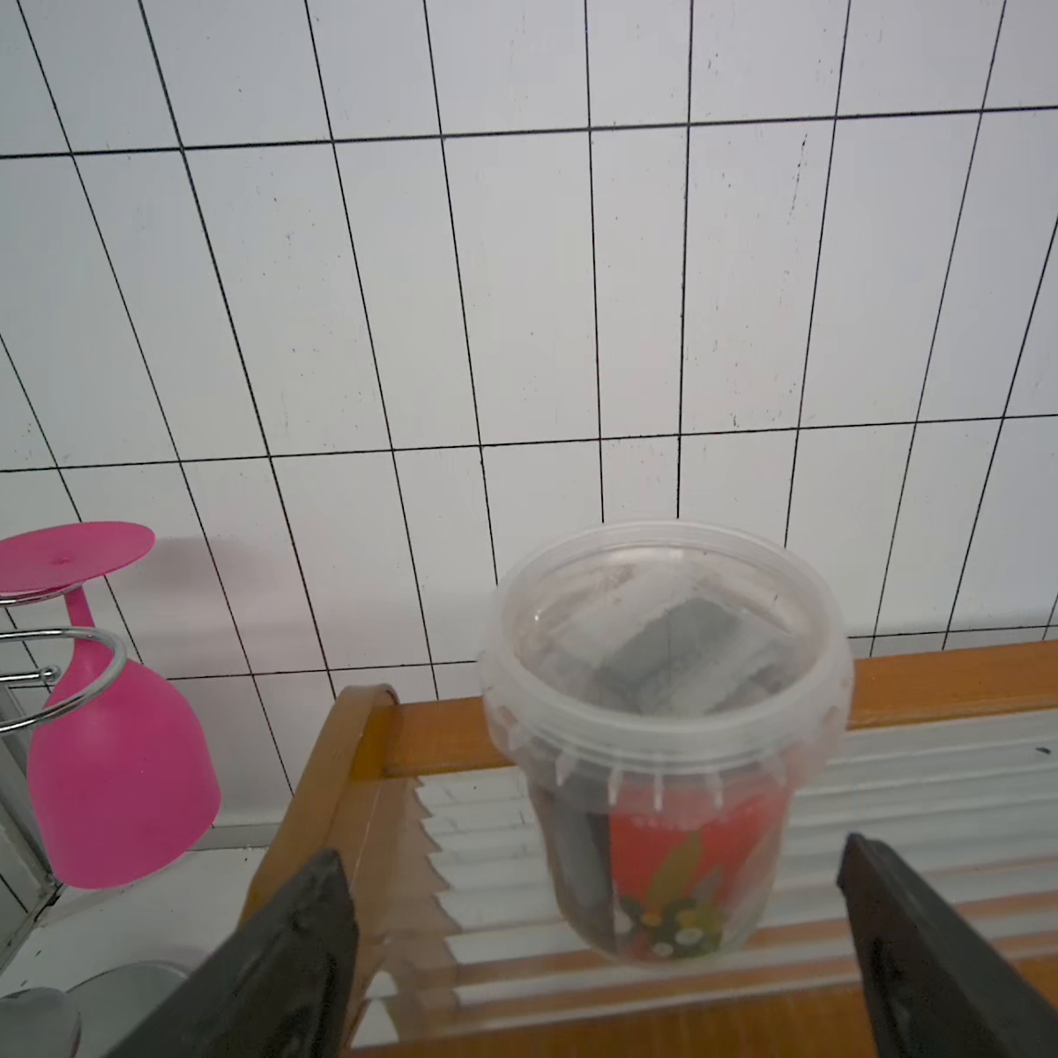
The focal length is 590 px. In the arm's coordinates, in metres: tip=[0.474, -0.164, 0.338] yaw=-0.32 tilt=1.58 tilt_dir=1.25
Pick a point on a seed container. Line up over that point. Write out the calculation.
Seed container: pixel (666, 732)
Spot straight below the gripper: (585, 868)
Gap right in the picture ~ 0.013 m
Gap up in the picture ~ 0.004 m
Picture right, in the arm's axes = (cos(yaw), sin(yaw)) = (cos(-0.32), sin(-0.32)) = (0.949, -0.315)
Picture up, in the arm's axes = (-sin(yaw), cos(yaw)) = (0.315, 0.949)
Move = gap right * picture right + gap up * picture up = 0.013 * (0.949, -0.315) + 0.004 * (0.315, 0.949) = (0.014, 0.000) m
Target = tip + move = (0.474, -0.164) + (0.014, 0.000) = (0.488, -0.164) m
Distance to move = sqrt(0.014**2 + 0.000**2) = 0.014 m
Lined up before moving (within 0.02 m)? 0.014 < 0.02, so yes
